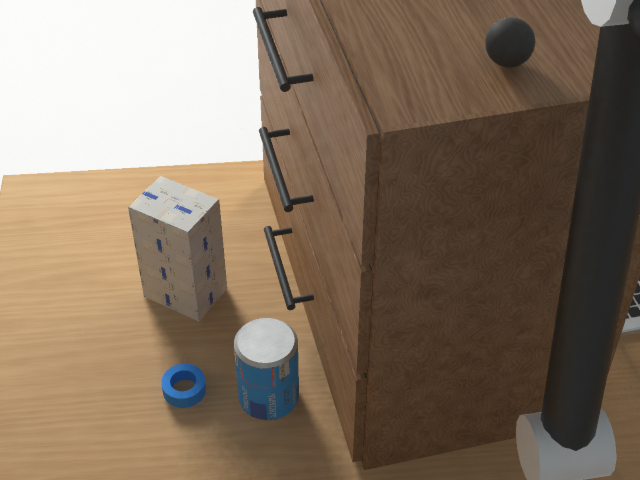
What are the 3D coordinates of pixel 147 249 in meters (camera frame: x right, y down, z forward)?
(-0.217, 0.012, 1.319)

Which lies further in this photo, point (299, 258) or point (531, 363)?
point (299, 258)

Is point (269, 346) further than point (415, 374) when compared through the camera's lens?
Yes

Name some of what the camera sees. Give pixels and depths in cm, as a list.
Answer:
- ball (510, 42): 88.5 cm
- box (179, 247): 127.9 cm

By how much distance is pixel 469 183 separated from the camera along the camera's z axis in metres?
0.92

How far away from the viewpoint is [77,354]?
1329 mm

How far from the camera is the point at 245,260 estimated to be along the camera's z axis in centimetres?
144.5

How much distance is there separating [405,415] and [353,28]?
1.433ft

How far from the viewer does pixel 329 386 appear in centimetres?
128.0

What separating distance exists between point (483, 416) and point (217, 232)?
40.1 cm

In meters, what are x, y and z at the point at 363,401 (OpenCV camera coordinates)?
(0.047, 0.174, 1.128)

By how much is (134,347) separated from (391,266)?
0.49 metres

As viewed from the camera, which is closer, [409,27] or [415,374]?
[409,27]

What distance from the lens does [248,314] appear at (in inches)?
54.19

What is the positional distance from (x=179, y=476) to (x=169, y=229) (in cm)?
29.2

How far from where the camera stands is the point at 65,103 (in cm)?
293.0

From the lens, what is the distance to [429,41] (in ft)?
3.10

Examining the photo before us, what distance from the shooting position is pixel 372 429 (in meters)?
1.15
